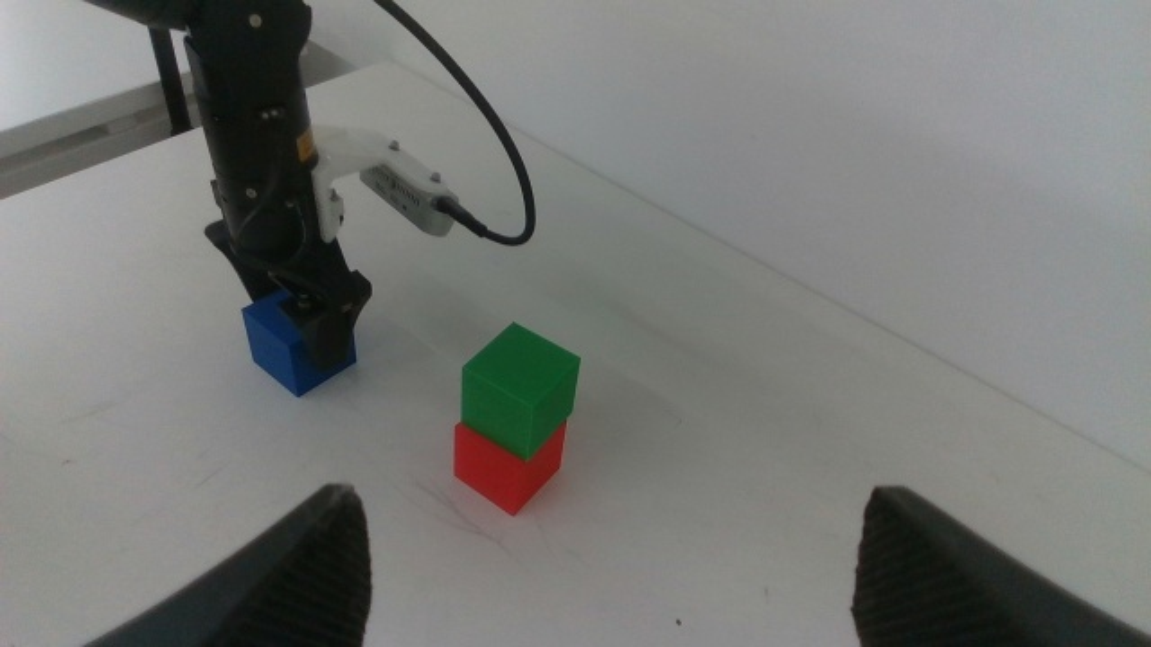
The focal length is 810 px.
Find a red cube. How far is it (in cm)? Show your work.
Position in the image: (508, 462)
Edges: (454, 469), (558, 467)
Size in pixels = sqrt((558 - 454)**2 + (469 - 467)**2) = 104 px
Real size ~ 6.6 cm
Depth = focal length * real size / size in pixels = 810 * 6.6 / 104 = 51.4 cm
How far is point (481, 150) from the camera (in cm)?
81.1
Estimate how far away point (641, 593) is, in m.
0.476
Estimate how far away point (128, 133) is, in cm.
85.5
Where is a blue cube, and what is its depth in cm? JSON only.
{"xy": [295, 342], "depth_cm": 52.2}
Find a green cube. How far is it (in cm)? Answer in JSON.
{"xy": [522, 381], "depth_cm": 44.6}
